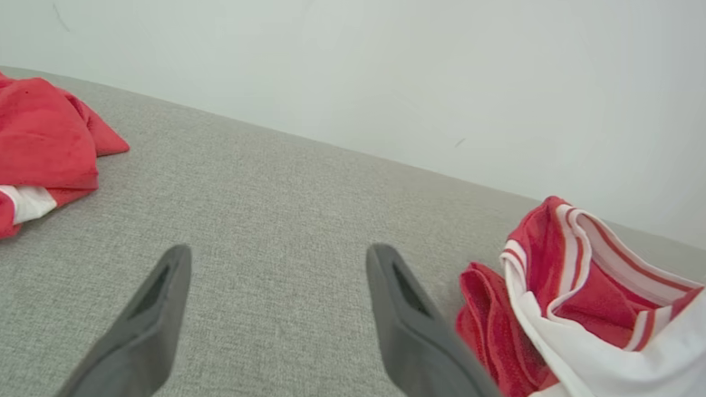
Q1. closest to cam between the garment located at column 635, row 392 and point column 590, row 233?
A1. garment located at column 635, row 392

Q2. From where the camera is, is point column 432, row 57 the more distant one compared to point column 266, row 159? Answer yes or no.
A2. Yes.

Q3. From where this photo was taken, how far away is point column 42, row 344 (millimeters)? A rough figure will do.
A3. 154

Q4. What's the length of the vector from point column 266, row 159 to the garment located at column 635, row 392 (millimeters)? A rough figure will do.
A4. 266

Q5. Is the separation between point column 13, row 295 and the camera under 88 mm? Answer yes or no.
A5. No.

Q6. How far away from the viewer does point column 284, row 42 sit (millimeters)? A rough figure will do.
A6. 554

Q7. Quick one: depth of point column 505, row 228 (millimeters)? A rough figure will do.
A7. 390

Q8. Say how far point column 284, row 42 is from point column 13, row 295. Answer in millimeters. A rough figure will do.
A8. 460

